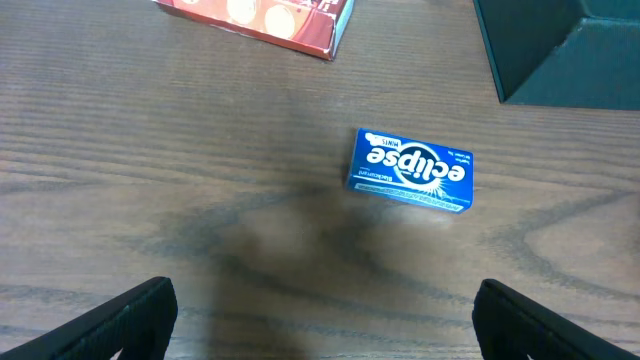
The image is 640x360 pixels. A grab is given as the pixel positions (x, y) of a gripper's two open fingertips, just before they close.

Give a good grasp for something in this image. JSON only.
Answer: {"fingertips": [[420, 137], [424, 229]]}

